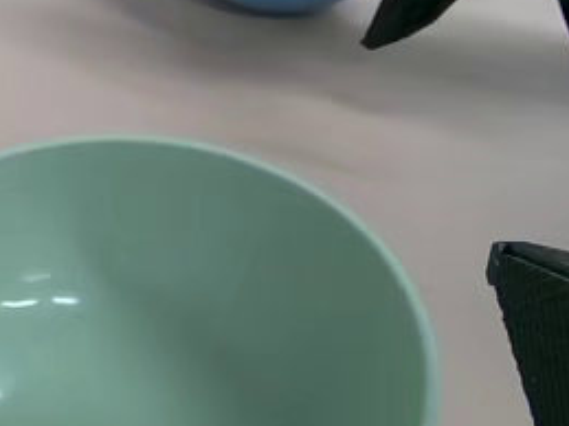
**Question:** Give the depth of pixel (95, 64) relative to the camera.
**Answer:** 38.8 centimetres.

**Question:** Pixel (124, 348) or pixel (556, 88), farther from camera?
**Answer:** Pixel (556, 88).

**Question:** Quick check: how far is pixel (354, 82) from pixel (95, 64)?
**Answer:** 11.9 centimetres.

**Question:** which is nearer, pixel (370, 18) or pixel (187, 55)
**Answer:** Pixel (187, 55).

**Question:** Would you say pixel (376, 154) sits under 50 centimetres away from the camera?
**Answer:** Yes.

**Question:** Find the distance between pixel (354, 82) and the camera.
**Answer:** 40.7 centimetres.

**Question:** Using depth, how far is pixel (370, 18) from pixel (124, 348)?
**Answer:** 27.8 centimetres.

